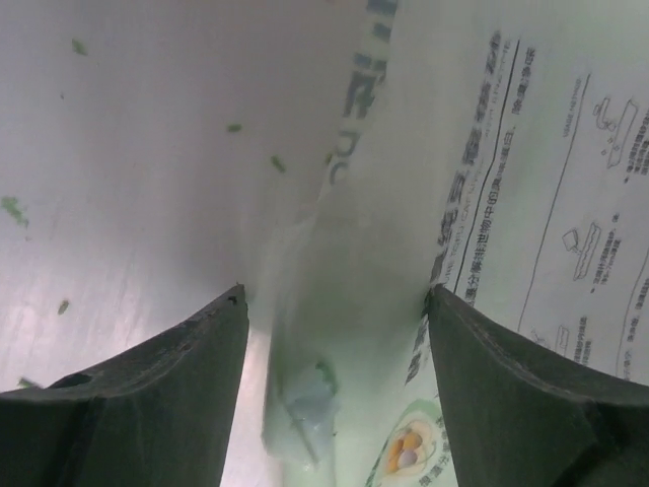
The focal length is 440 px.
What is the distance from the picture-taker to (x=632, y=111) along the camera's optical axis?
155 millimetres

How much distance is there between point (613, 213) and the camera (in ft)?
0.543

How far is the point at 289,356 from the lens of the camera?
0.492 ft

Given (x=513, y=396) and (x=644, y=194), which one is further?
(x=644, y=194)

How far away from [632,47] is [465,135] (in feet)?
0.219

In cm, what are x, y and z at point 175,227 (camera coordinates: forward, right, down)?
(14.1, -4.7, -0.5)

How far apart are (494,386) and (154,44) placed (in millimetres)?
125

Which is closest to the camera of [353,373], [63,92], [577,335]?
[63,92]

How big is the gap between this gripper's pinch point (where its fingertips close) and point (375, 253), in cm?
1.9

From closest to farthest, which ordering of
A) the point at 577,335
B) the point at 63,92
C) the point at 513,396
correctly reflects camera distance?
the point at 513,396 < the point at 63,92 < the point at 577,335

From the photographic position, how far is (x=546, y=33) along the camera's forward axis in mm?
153

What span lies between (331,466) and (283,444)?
0.068 feet

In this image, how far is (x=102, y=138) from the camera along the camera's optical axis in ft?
0.424

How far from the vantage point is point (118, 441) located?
0.063 m

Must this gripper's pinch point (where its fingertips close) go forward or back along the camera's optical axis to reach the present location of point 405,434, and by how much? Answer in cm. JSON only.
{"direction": "forward", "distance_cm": 3.0}

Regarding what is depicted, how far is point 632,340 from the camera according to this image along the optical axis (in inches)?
7.19

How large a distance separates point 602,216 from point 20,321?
20.7 cm

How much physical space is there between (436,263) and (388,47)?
0.076 m

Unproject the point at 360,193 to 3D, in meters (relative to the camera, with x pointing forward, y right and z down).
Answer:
(0.145, 0.012, -0.017)

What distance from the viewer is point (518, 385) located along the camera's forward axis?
0.241 ft

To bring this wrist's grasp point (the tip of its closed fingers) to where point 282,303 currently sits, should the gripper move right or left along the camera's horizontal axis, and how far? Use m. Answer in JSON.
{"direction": "left", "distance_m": 0.020}

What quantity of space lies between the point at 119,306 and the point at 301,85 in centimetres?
9.2

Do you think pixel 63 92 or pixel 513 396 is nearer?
pixel 513 396

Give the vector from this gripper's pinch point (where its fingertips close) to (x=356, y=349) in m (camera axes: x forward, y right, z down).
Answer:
(0.002, 0.006, 0.020)

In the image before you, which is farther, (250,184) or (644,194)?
(644,194)

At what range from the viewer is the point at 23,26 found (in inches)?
4.62

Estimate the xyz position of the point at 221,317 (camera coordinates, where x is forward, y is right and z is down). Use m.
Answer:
(0.115, -0.027, 0.019)
